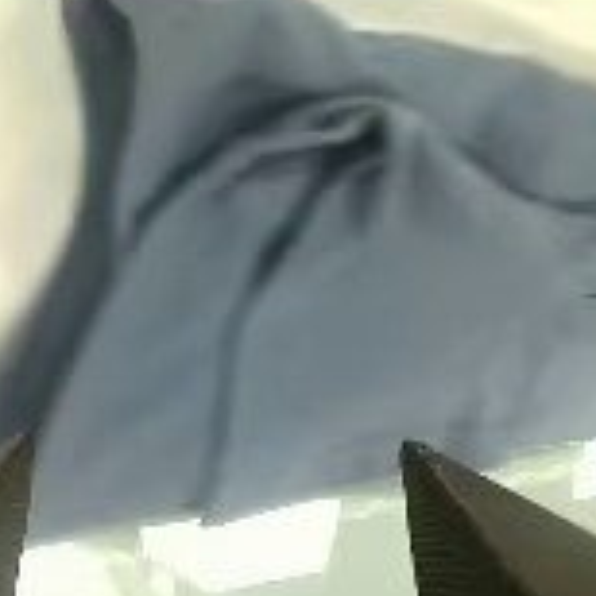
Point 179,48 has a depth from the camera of 27.8 centimeters.
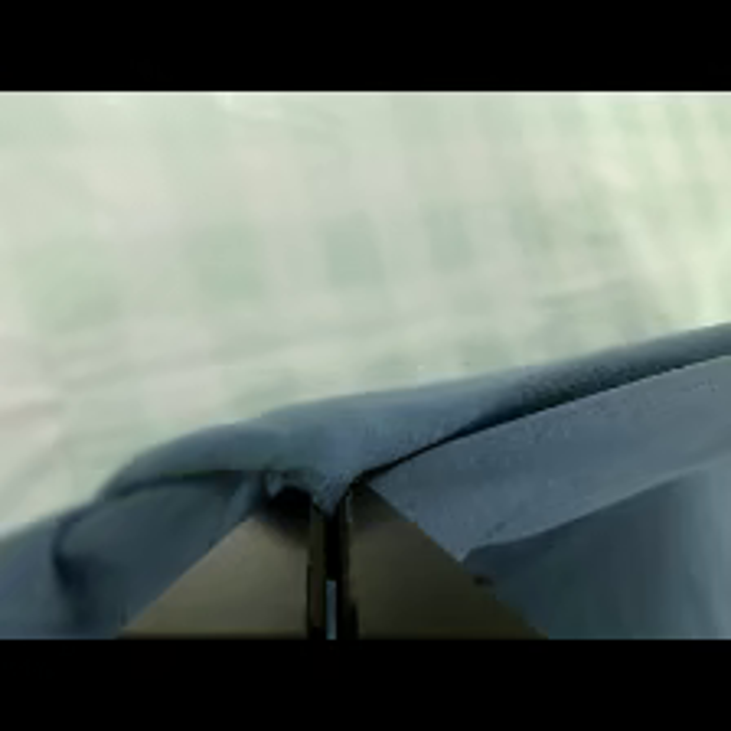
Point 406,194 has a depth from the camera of 44.4 centimeters.
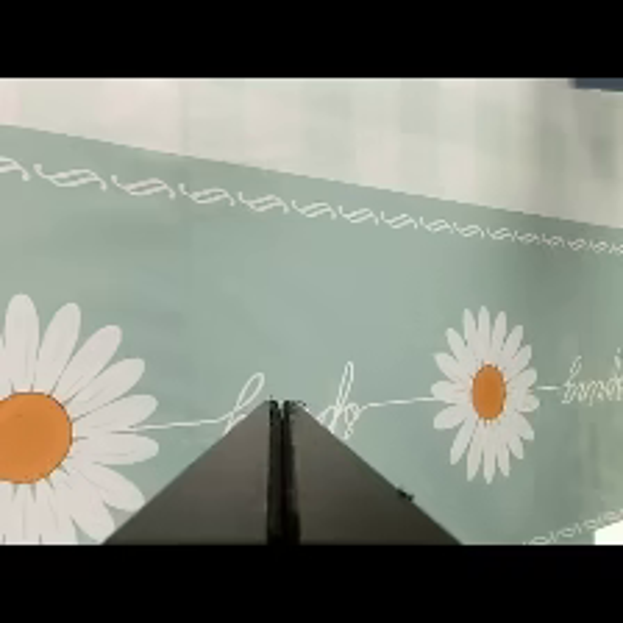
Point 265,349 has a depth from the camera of 35.8 centimeters.
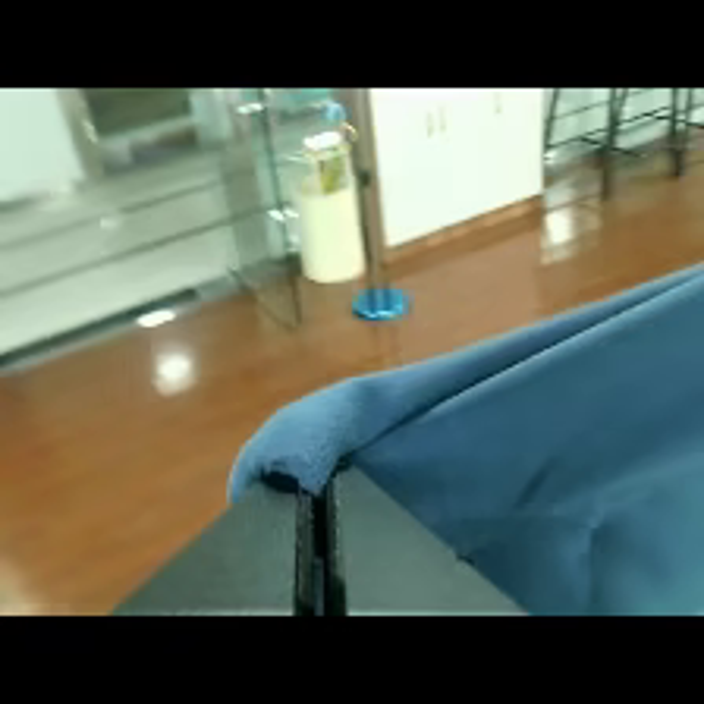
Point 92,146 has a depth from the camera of 218.2 centimeters.
